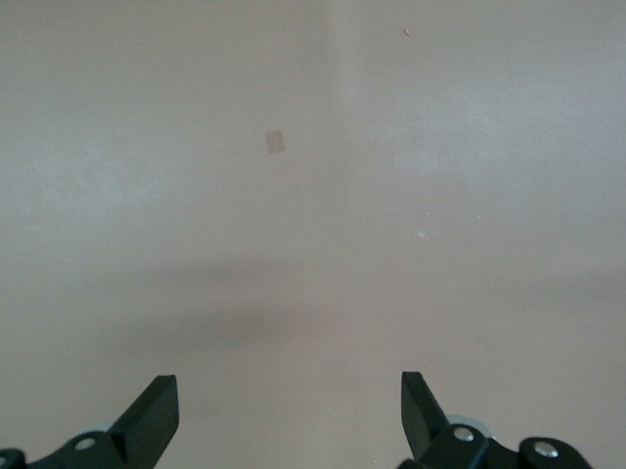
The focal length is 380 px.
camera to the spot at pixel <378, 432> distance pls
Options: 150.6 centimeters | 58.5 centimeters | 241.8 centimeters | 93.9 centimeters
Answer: 58.5 centimeters
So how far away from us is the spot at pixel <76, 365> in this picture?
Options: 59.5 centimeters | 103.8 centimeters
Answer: 59.5 centimeters
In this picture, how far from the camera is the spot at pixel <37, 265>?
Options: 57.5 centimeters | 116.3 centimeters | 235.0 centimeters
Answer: 57.5 centimeters
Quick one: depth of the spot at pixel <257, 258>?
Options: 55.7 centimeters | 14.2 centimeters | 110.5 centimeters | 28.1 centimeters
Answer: 55.7 centimeters
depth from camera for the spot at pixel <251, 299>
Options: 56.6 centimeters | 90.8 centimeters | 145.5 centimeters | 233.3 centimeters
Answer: 56.6 centimeters
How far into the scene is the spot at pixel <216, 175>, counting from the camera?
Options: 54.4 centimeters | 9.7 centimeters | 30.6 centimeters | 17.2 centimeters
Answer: 54.4 centimeters
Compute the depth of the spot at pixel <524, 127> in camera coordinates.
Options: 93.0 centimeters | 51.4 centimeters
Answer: 51.4 centimeters
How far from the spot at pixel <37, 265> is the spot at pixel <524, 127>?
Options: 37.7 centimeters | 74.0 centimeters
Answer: 74.0 centimeters
